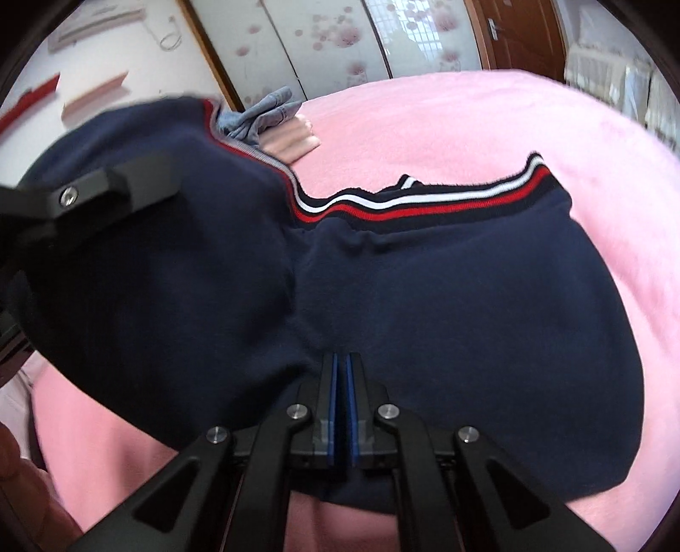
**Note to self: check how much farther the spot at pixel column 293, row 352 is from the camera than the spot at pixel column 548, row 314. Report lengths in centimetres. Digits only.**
3.4

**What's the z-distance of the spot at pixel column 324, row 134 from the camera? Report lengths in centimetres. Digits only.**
43.4

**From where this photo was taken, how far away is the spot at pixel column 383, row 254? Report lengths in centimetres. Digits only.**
14.8

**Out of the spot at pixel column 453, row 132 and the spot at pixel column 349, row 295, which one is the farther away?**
spot at pixel column 453, row 132

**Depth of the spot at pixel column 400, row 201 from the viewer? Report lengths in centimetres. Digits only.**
16.8

